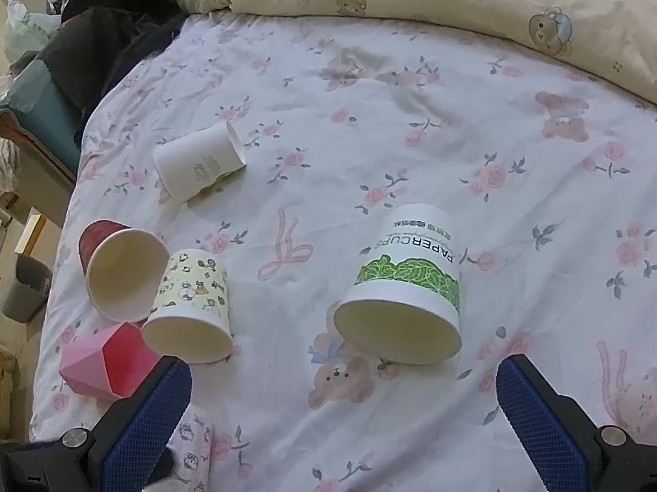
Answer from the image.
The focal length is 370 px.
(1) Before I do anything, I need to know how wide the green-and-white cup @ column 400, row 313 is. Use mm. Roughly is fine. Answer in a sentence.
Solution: A gripper closing on the green-and-white cup @ column 400, row 313 needs an opening of about 58 mm.
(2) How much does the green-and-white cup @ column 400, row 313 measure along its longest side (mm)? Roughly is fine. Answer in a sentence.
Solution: The estimated length of the green-and-white cup @ column 400, row 313 is 95 mm.
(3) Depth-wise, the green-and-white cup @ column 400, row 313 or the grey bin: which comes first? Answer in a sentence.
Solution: Depth-wise, of the green-and-white cup @ column 400, row 313 and the grey bin, the nearer is the green-and-white cup.
